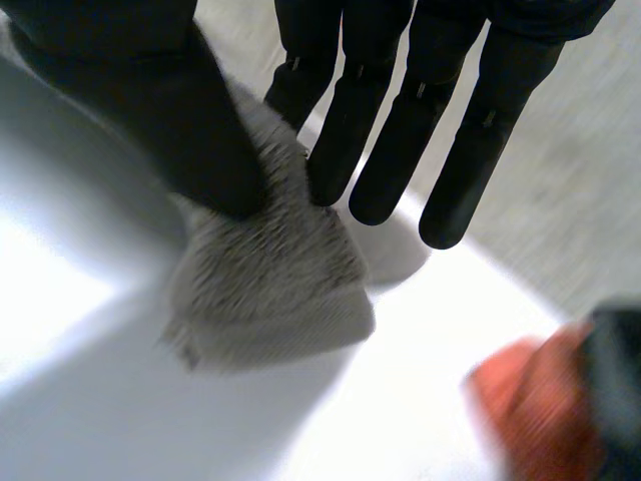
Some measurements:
Measured in 3D, the distance from the spot at pixel 540,282 to the spot at pixel 552,421 is 37.2cm.
The estimated distance from the spot at pixel 506,333 to the spot at pixel 544,106 is 27.1cm.
From where the picture was taken, the spot at pixel 506,333 is about 37.1cm away.
From the viewpoint of this photo, the spot at pixel 544,106 is 45.5cm away.
The distance between the camera and the spot at pixel 509,285 comes out to 50.3cm.
Comparing how far the spot at pixel 567,59 and the spot at pixel 552,421 are from the camera, the farther is the spot at pixel 567,59.
Depth-wise, of the spot at pixel 567,403 and the spot at pixel 540,282, the nearer is the spot at pixel 567,403.
Between the spot at pixel 509,285 and the spot at pixel 567,403, the distance is 34.2cm.
